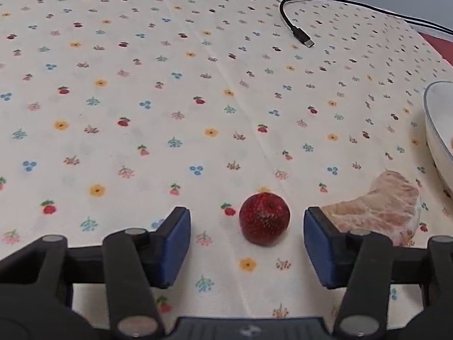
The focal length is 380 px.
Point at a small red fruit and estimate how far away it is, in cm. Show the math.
Location: (265, 214)
Opposite edges: (264, 192), (264, 245)
Apparent size = 245 - 192 = 53 px
Actual size ≈ 2.6 cm
Distance from the camera = focal length · actual size / apparent size = 380 · 2.6 / 53 = 18.6 cm
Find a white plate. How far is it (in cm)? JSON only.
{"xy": [449, 101], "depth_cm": 32.1}
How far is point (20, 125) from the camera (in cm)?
18.1
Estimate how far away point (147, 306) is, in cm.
6.7
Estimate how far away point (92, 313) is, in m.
0.12
